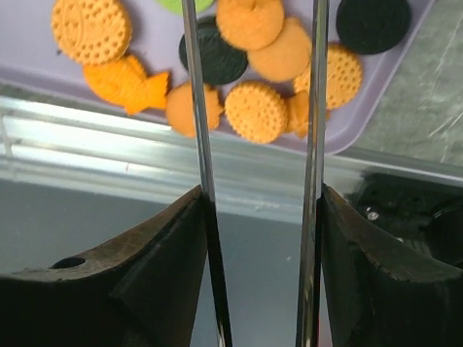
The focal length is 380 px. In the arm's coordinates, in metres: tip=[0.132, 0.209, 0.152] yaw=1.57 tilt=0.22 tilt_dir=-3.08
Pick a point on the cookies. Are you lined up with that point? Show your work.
Cookies: at (251, 24)
Going straight down, the gripper lands at: (273, 61)
Error right in the picture: about -0.013 m
Error up in the picture: about 0.024 m
Picture right, in the arm's axes = (cos(yaw), sin(yaw)) = (cos(1.57), sin(1.57)) = (0.001, 1.000)
Picture up, in the arm's axes = (-sin(yaw), cos(yaw)) = (-1.000, 0.001)
Move = error right * picture right + error up * picture up = -0.013 * (0.001, 1.000) + 0.024 * (-1.000, 0.001) = (-0.024, -0.013) m
Target = tip + move = (0.132, 0.209) + (-0.024, -0.013) = (0.108, 0.196) m
Length of the move = sqrt((-0.024)^2 + (-0.013)^2) = 0.027 m
Lined up (within 0.02 m)? 0.027 >= 0.02, so no
